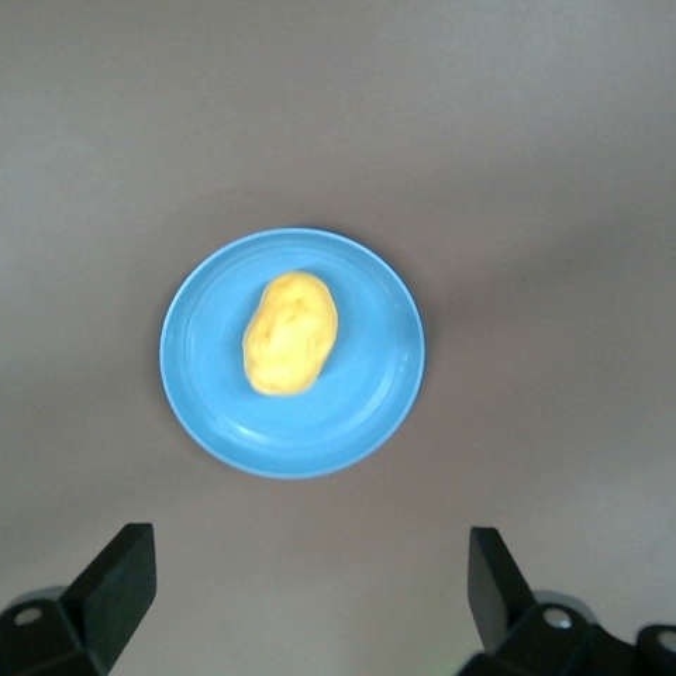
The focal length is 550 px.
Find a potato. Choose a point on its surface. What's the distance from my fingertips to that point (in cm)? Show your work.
Where the fingertips would meet: at (316, 538), depth ≈ 16.4 cm
Potato: at (289, 333), depth ≈ 38.2 cm
Ahead = object depth - fingertip depth = 38.2 - 16.4 = 21.8 cm
Right of the fingertips ≈ -3.3 cm
Down from the fingertips ≈ -6.5 cm
Total distance = √(ahead² + right² + down²) = √(21.8² + (-3.3)² + (-6.5)²) = 23.0 cm
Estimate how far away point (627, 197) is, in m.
0.440
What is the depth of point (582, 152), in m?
0.424
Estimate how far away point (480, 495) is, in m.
0.503
